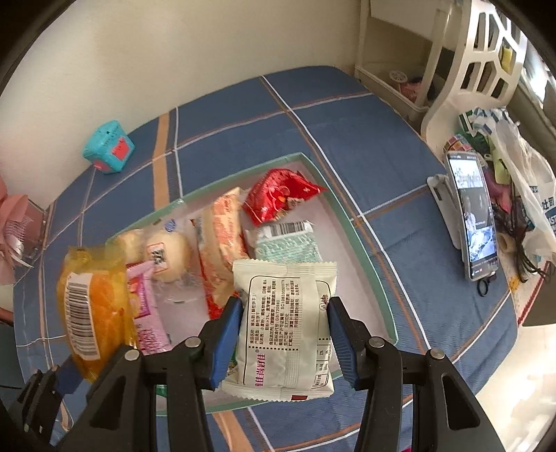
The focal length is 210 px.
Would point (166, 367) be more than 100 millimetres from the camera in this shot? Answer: No
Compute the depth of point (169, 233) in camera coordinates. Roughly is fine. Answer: 195 millimetres
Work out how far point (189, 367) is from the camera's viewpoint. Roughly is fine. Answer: 63 millimetres
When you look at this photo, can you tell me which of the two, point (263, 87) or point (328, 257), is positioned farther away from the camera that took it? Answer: Point (263, 87)
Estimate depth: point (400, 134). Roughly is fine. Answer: 283 millimetres
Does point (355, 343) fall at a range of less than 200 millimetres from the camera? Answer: Yes
